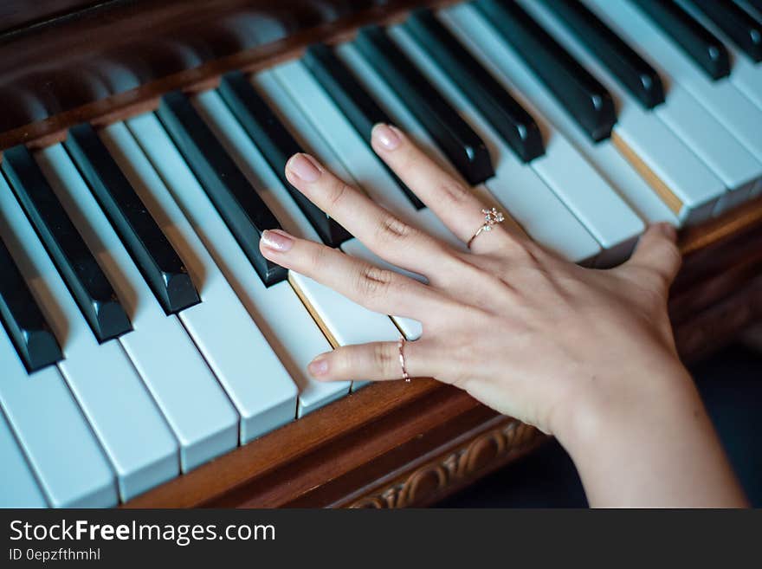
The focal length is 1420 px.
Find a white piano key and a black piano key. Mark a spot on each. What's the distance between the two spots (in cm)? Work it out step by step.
White piano key: at (106, 372), depth ≈ 52.3 cm
Black piano key: at (221, 181), depth ≈ 57.2 cm
Gap across the image ≈ 8.3 cm
Depth gap = 57.2 - 52.3 = 4.9 cm
Total distance = √(gap across the image² + depth gap²) = √(8.3² + 4.9²) = 9.6 cm
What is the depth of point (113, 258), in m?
0.551
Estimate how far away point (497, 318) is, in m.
0.545
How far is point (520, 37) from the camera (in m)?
0.648
